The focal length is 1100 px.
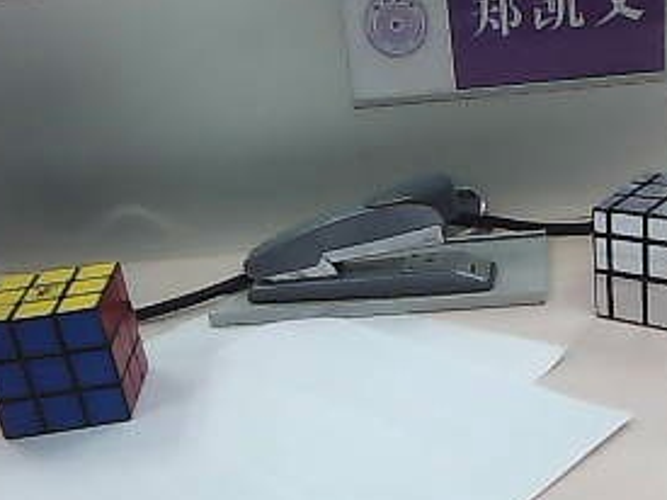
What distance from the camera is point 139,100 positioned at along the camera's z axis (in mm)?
673

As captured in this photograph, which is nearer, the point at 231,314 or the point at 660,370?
the point at 660,370

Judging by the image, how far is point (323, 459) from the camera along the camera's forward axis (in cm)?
44.6

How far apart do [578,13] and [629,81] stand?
0.159 ft

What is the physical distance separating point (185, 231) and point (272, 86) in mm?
111

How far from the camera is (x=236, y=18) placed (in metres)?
0.644

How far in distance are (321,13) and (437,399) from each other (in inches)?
10.02

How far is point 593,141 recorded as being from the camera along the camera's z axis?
641 mm

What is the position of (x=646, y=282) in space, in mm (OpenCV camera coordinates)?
(146, 15, 505)

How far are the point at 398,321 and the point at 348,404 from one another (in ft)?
0.282

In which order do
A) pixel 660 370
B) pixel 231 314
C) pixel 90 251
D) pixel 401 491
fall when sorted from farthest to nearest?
pixel 90 251 > pixel 231 314 > pixel 660 370 > pixel 401 491

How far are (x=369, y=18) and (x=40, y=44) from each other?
19.1 cm

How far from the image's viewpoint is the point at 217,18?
646 mm

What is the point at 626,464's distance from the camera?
40.7cm

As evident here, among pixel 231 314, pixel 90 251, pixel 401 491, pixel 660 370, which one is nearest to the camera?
pixel 401 491

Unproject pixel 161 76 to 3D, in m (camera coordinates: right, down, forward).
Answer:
(-0.098, -0.098, 0.665)

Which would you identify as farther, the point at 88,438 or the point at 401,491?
the point at 88,438

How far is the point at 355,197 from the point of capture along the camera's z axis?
675mm

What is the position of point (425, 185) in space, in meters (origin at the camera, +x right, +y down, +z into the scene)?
(0.052, -0.036, 0.622)

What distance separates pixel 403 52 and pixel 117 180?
0.636 ft

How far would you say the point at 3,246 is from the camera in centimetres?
72.5

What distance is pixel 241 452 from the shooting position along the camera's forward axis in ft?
1.518
